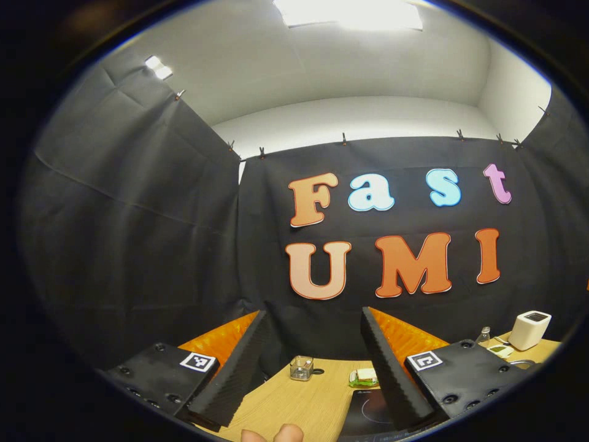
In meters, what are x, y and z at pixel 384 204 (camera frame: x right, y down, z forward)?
(0.425, -0.089, 0.853)

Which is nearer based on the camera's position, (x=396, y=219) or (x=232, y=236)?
(x=396, y=219)

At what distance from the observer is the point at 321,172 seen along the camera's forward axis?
1043mm

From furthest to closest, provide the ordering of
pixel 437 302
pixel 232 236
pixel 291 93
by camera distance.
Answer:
pixel 291 93, pixel 232 236, pixel 437 302

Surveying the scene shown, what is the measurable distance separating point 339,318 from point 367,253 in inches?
14.21

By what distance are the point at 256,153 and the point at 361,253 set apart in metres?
1.074

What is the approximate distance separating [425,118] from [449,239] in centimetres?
192.4

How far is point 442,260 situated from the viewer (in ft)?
2.177

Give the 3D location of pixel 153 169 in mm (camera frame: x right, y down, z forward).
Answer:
(-536, -219, 577)

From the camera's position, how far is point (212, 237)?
0.836 m

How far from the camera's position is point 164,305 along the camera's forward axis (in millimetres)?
498

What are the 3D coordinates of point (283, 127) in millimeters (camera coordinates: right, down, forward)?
(-148, -1267, 2103)

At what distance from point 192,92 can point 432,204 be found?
2.816 m

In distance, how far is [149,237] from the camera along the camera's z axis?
52.7 cm

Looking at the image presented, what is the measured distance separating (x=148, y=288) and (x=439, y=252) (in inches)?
44.59

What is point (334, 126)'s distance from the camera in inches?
74.37

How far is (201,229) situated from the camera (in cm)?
78.5

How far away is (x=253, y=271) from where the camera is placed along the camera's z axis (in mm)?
958

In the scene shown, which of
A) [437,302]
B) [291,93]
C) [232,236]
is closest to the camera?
[437,302]

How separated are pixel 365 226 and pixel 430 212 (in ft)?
1.069

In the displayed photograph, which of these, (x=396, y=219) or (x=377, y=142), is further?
(x=377, y=142)

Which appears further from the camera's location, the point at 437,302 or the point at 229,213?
the point at 229,213

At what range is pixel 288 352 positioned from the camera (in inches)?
31.48
